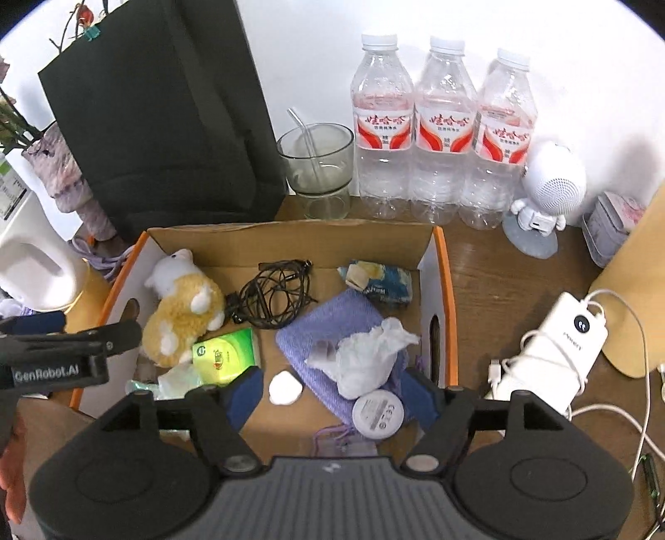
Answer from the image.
Operator: What's the range from the camera to pixel 531,258? A rough figure will do.
Robot: approximately 32 cm
Operator: What's the distance to pixel 498,63 from the camera position? A rough figure will do.
Robot: approximately 20 cm
Operator: Which lies at the greater depth: pixel 344,468 or pixel 503,59?
Robot: pixel 503,59
Operator: Depth estimate for pixel 376,386, please. A rough figure will do.
Robot: approximately 24 cm
Operator: Give me the range from the camera to pixel 285,423. A rough figure will do.
Robot: approximately 25 cm
Operator: Measure the straight-line distance from pixel 498,63 to pixel 503,59. A rough figure will do.
Robot: approximately 1 cm
Operator: Give the depth of pixel 129,283 relative to the camera. A rough figure will do.
Robot: approximately 29 cm
